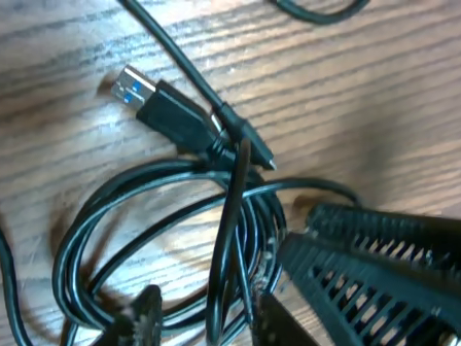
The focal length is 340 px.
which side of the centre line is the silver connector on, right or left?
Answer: Left
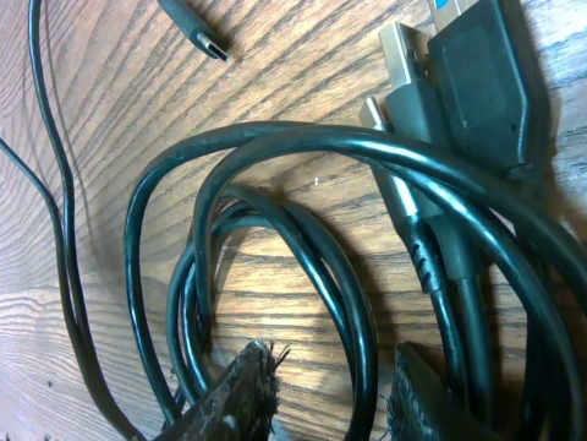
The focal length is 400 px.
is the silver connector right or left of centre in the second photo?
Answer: Right
